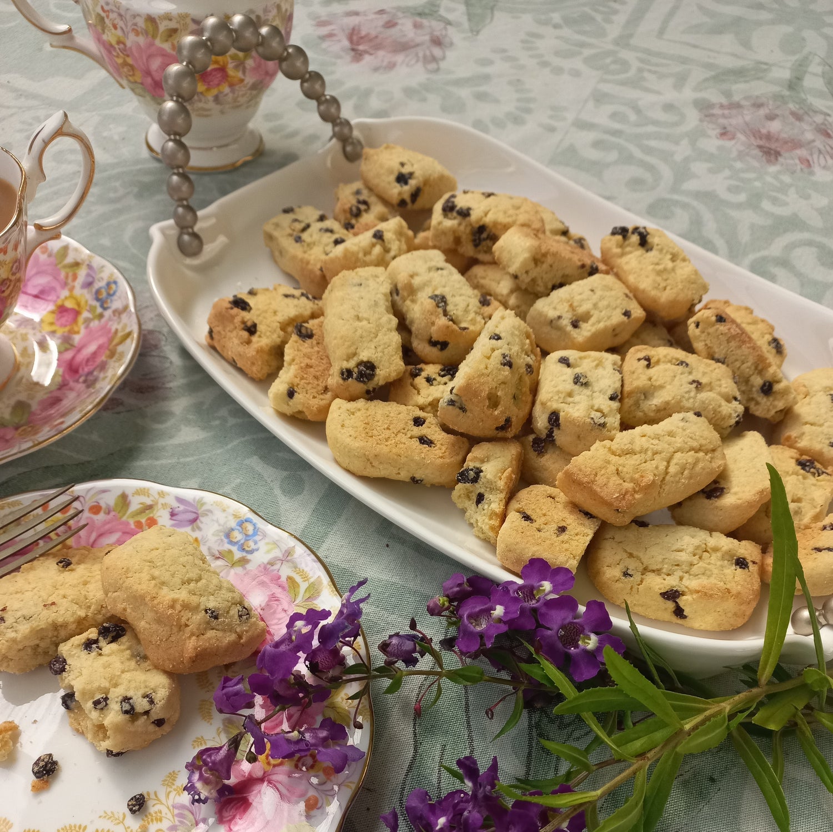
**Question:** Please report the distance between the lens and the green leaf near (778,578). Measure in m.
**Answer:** 0.316 m.

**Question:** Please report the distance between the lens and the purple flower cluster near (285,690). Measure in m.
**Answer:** 0.328 m.

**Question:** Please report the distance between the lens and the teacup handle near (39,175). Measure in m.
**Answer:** 0.406 m.

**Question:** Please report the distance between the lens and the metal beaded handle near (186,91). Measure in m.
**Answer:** 0.444 m.

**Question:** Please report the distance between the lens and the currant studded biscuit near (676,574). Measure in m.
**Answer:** 0.360 m.

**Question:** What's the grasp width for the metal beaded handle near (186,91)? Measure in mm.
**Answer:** 85 mm.

